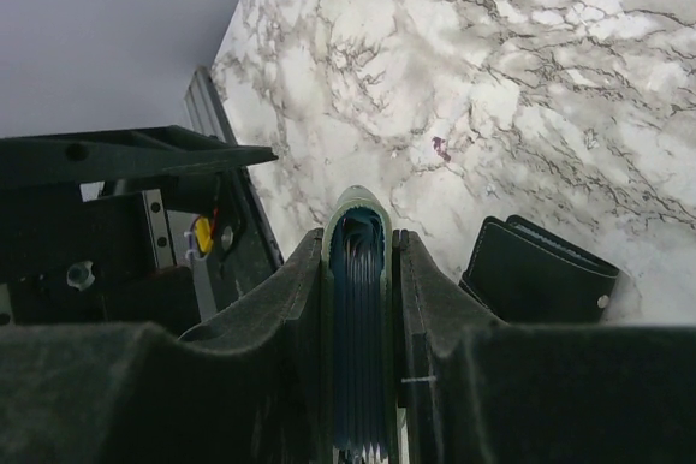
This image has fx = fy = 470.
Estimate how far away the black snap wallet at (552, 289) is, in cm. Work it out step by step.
Actual size ≈ 7.5 cm
Edges: (473, 248), (600, 314)
Size in the image = sqrt((600 - 473)^2 + (314 - 248)^2) = 143 px
Depth = focal length * actual size / size in the image = 470 * 7.5 / 143 = 24.7 cm
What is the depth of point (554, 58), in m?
0.278
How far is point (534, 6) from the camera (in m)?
0.295
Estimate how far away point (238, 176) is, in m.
0.588
